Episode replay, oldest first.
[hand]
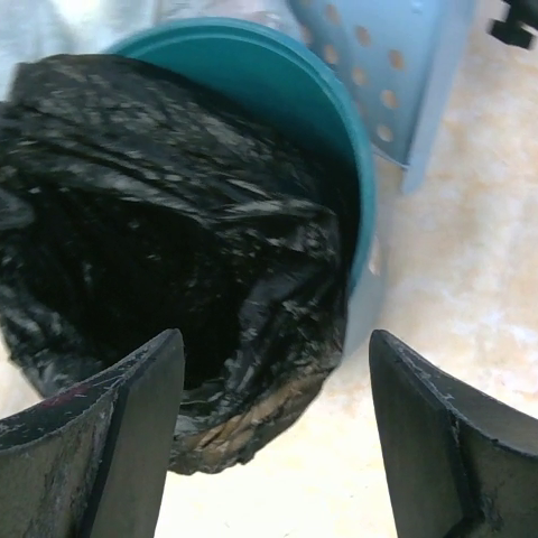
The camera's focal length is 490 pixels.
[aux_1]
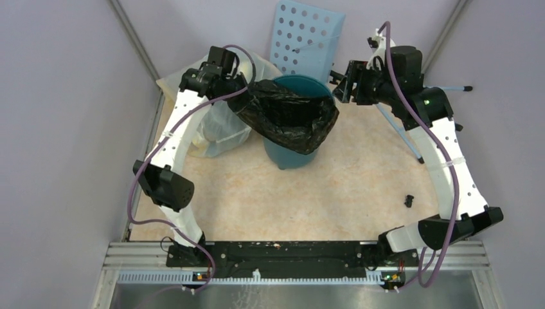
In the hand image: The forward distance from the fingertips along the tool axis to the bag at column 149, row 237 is 126 mm.
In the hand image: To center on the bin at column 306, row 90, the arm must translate right.
